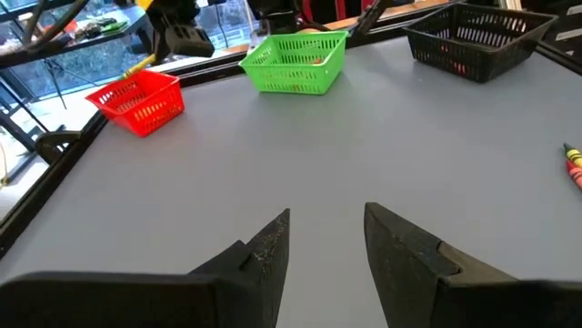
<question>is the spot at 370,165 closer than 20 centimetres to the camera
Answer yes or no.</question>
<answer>no</answer>
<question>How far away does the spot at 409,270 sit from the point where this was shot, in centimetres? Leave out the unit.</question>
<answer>6.9</answer>
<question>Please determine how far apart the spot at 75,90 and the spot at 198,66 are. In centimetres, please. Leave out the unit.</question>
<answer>344.3</answer>
